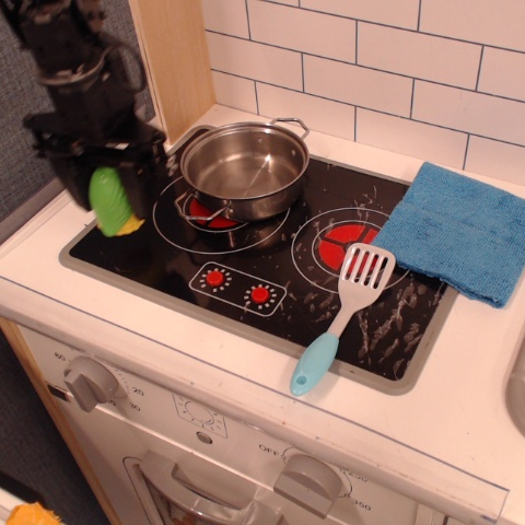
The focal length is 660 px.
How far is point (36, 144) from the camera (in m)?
0.45
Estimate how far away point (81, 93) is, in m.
0.39
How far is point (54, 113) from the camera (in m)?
0.44
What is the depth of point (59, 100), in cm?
40.0
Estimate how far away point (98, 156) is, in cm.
43.7
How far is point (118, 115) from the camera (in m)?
0.43
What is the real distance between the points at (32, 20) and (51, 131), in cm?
8.2
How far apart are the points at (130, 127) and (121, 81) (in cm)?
3.0
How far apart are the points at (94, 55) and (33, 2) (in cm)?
4.1
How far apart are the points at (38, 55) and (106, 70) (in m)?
0.04
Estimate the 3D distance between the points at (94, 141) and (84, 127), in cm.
1.0
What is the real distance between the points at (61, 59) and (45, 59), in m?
0.009
